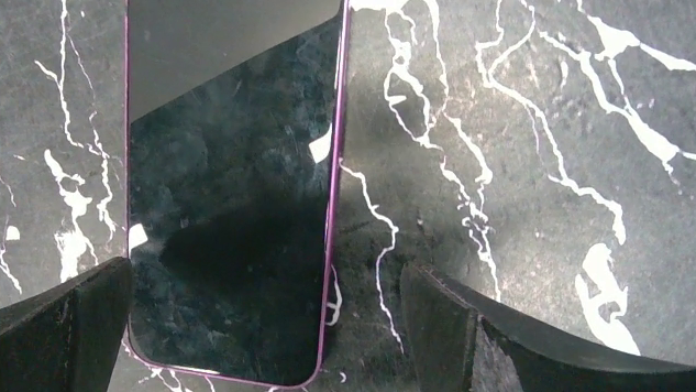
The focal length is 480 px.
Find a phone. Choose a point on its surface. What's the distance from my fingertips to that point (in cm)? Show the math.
Where the fingertips would meet: at (264, 270), depth ~ 14.9 cm
Phone: at (235, 6), depth ~ 15.1 cm
Ahead = object depth - fingertip depth = 15.1 - 14.9 = 0.2 cm
Right of the fingertips ~ -0.9 cm
Down from the fingertips ~ -8.4 cm
Total distance = sqrt(ahead**2 + right**2 + down**2) = sqrt(0.2**2 + (-0.9)**2 + (-8.4)**2) = 8.5 cm
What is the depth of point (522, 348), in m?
0.077
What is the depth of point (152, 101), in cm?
15.7
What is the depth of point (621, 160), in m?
0.141
